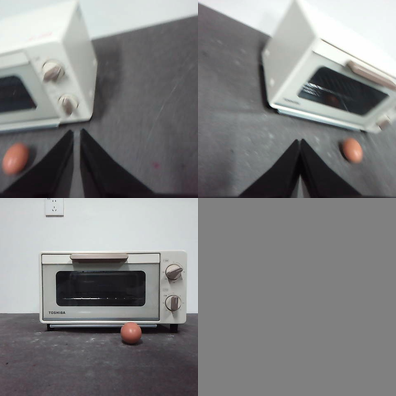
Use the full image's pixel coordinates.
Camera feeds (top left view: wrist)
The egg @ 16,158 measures 4.4 cm across.
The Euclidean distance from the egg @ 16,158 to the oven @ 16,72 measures 15.5 cm.
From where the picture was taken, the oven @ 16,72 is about 35.9 cm away.
